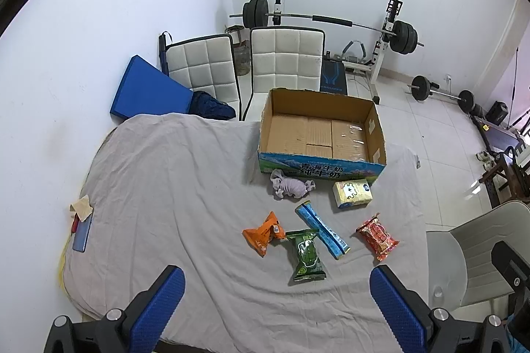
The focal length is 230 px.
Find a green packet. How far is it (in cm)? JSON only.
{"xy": [310, 269], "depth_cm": 44.8}
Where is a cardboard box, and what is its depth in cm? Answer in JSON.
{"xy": [312, 134], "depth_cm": 65.5}
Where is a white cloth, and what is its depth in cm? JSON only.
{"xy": [174, 187], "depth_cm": 56.7}
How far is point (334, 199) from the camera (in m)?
0.555
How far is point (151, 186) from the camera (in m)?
0.563
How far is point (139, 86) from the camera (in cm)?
70.4
